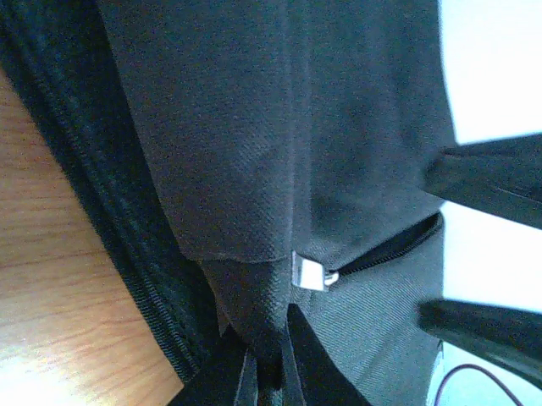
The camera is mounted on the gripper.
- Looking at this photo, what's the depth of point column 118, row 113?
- About 12.6 cm
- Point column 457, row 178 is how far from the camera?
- About 8.2 cm
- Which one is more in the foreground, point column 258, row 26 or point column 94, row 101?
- Point column 258, row 26
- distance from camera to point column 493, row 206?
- About 9.0 cm
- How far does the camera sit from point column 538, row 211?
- About 8.7 cm
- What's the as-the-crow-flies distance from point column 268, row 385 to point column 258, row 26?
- About 8.0 cm
